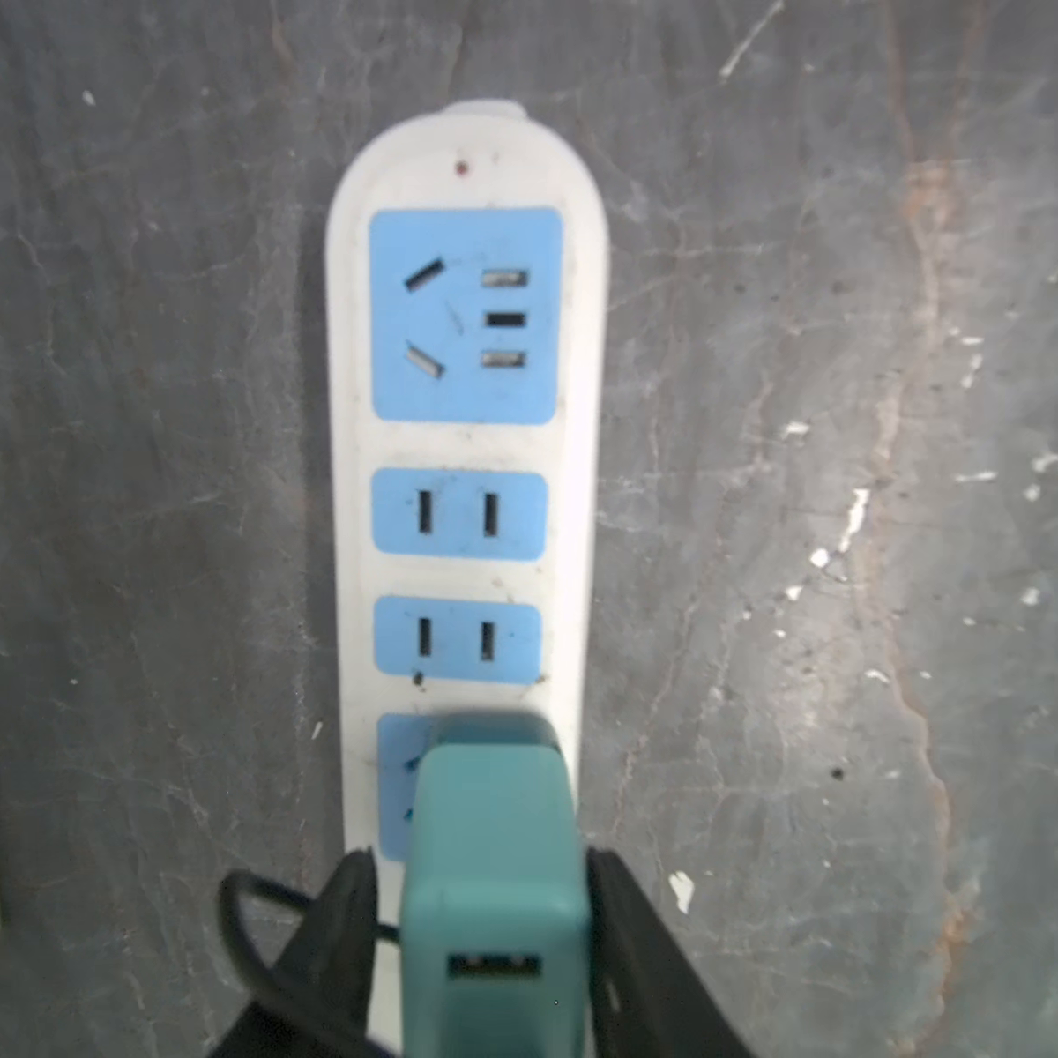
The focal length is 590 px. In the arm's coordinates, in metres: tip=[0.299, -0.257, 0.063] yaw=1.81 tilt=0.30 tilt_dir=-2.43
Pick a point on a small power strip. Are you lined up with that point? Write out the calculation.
Small power strip: at (469, 226)
Going straight down, the gripper lands at: (485, 869)
Offset right in the image ≈ -0.006 m
Offset up in the image ≈ 0.097 m
Image right, in the arm's axes = (cos(yaw), sin(yaw)) = (cos(1.81), sin(1.81)) = (-0.237, 0.972)
Image up, in the arm's axes = (-sin(yaw), cos(yaw)) = (-0.972, -0.237)
Move = offset right × image right + offset up × image up = -0.006 × (-0.237, 0.972) + 0.097 × (-0.972, -0.237) = (-0.093, -0.029) m
New position = tip + move = (0.299, -0.257) + (-0.093, -0.029) = (0.206, -0.286) m
Length of the move = √((-0.093)² + (-0.029)²) = 0.097 m
Lined up (within 0.02 m)? 0.097 ≥ 0.02, so no
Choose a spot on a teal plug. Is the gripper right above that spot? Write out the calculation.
Teal plug: at (493, 890)
Going straight down, the gripper lands at: (485, 869)
Offset right in the image ≈ 0.003 m
Offset up in the image ≈ 0.009 m (as if seen from straight overhead; perspective puts the point's pixel below the landing spot)
Image right, in the arm's axes = (cos(yaw), sin(yaw)) = (cos(1.81), sin(1.81)) = (-0.237, 0.972)
Image up, in the arm's axes = (-sin(yaw), cos(yaw)) = (-0.972, -0.237)
Move = offset right × image right + offset up × image up = 0.003 × (-0.237, 0.972) + 0.009 × (-0.972, -0.237) = (-0.009, 0.001) m
New position = tip + move = (0.299, -0.257) + (-0.009, 0.001) = (0.290, -0.256) m
Length of the move = √((-0.009)² + 0.001²) = 0.009 m
Lined up (within 0.02 m)? 0.009 < 0.02, so yes
